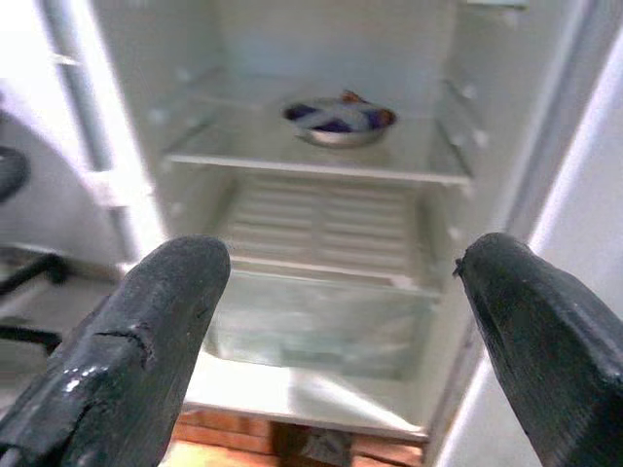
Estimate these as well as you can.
[request] How far into the scene is the point at (160, 191), counting from the camera, in inches? Just the number.
[reply] 18.7
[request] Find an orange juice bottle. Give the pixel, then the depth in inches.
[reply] not found
[request] Point to the metal bowl, then give the depth in inches.
[reply] (339, 118), 20.4 inches
